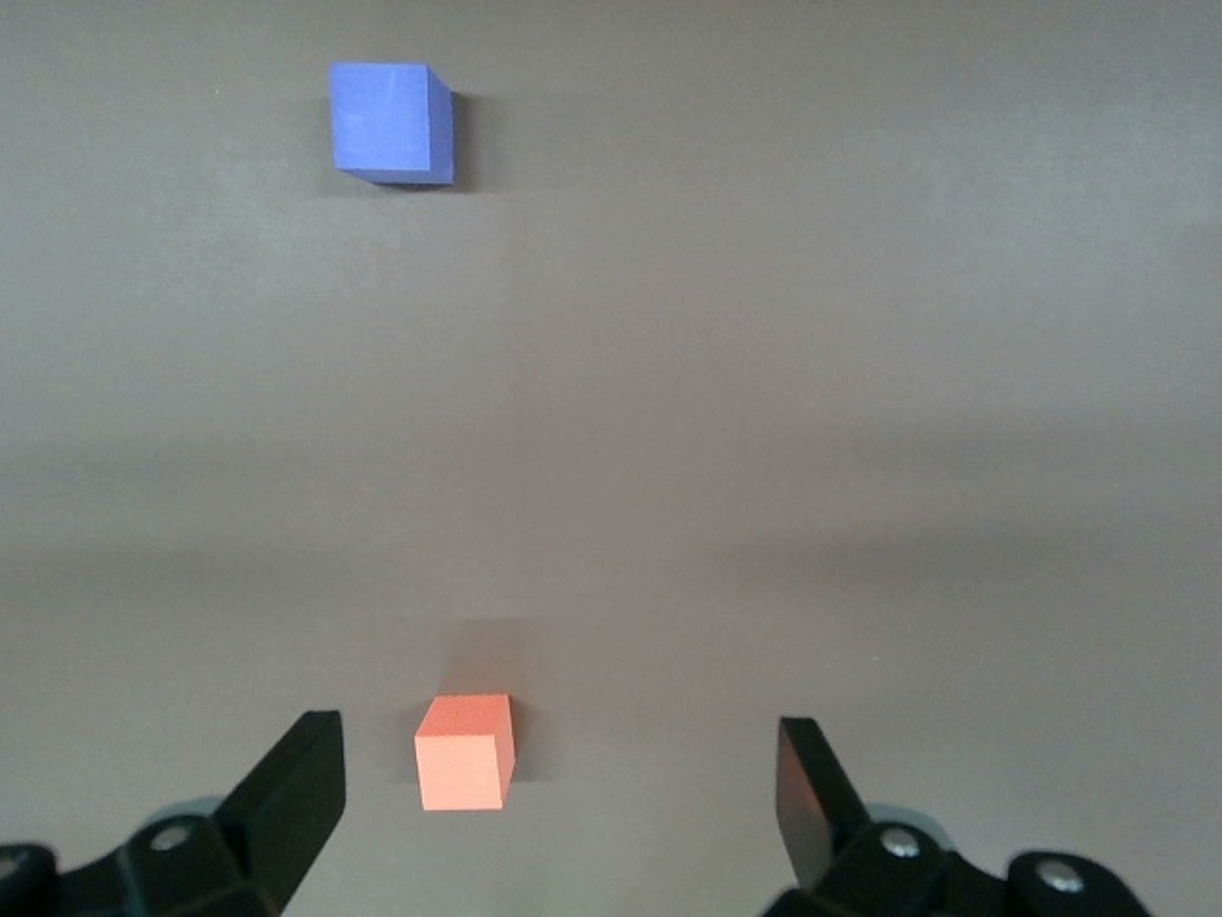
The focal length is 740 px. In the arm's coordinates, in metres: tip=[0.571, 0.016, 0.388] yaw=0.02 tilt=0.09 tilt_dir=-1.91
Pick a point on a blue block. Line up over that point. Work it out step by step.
Blue block: pixel (392, 109)
Where the gripper would land: (612, 435)
Gap right in the image ≈ -0.128 m
Gap up in the image ≈ 0.212 m
Image right, in the arm's axes = (cos(yaw), sin(yaw)) = (cos(0.02), sin(0.02)) = (1.000, 0.020)
Image up, in the arm's axes = (-sin(yaw), cos(yaw)) = (-0.020, 1.000)
Move = gap right × image right + gap up × image up = -0.128 × (1.000, 0.020) + 0.212 × (-0.020, 1.000) = (-0.132, 0.209) m
Goal = tip + move = (0.571, 0.016) + (-0.132, 0.209) = (0.439, 0.225) m
Length of the move = √((-0.132)² + 0.209²) = 0.247 m
Lined up before moving (within 0.02 m)? 0.247 ≥ 0.02, so no
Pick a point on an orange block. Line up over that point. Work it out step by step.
Orange block: pixel (464, 736)
Where the gripper would land: (612, 435)
Gap right in the image ≈ -0.110 m
Gap up in the image ≈ -0.215 m
Image right, in the arm's axes = (cos(yaw), sin(yaw)) = (cos(0.02), sin(0.02)) = (1.000, 0.020)
Image up, in the arm's axes = (-sin(yaw), cos(yaw)) = (-0.020, 1.000)
Move = gap right × image right + gap up × image up = -0.110 × (1.000, 0.020) + (-0.215) × (-0.020, 1.000) = (-0.106, -0.217) m
Goal = tip + move = (0.571, 0.016) + (-0.106, -0.217) = (0.465, -0.201) m
Length of the move = √((-0.106)² + (-0.217)²) = 0.242 m
Lined up before moving (within 0.02 m)? 0.242 ≥ 0.02, so no
